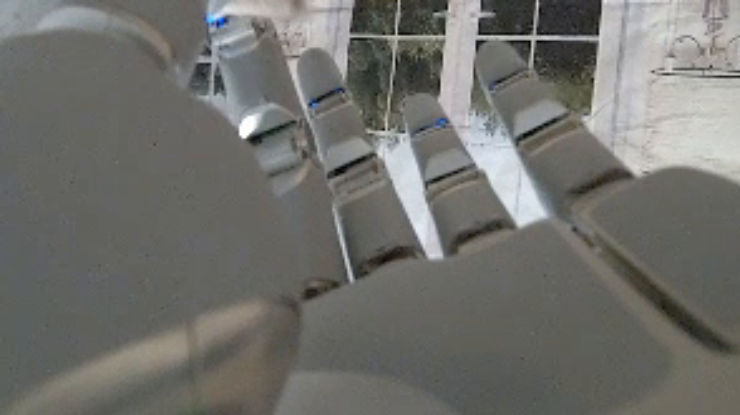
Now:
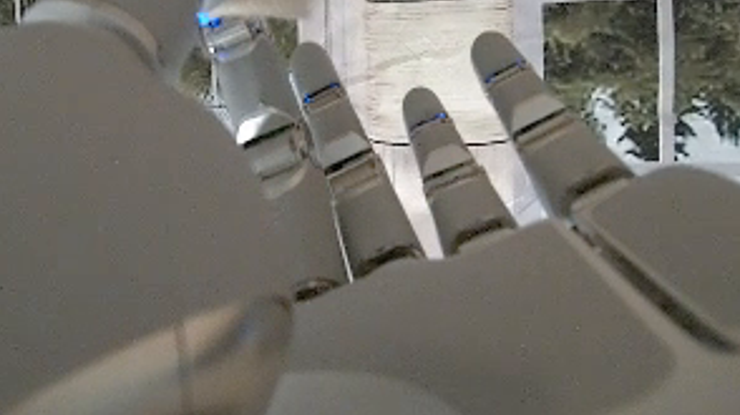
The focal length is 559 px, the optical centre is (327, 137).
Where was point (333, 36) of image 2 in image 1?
[620, 95]
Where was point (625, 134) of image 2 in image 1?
out of view
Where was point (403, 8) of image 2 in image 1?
[681, 80]
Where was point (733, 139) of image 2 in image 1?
out of view
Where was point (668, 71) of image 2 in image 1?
out of view
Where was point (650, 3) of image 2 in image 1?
out of view
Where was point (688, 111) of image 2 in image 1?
out of view
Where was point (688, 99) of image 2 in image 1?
out of view
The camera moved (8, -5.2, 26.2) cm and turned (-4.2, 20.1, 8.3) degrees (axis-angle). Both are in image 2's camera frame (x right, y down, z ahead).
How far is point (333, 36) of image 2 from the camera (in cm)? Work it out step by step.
In image 1: (620, 95)
Lens distortion: small, but non-square pixels can throw off triangulation
Depth ≈ 45.8 cm
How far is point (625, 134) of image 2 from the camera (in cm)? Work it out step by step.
In image 1: out of view, so can't triangulate
Depth ≈ 41.8 cm
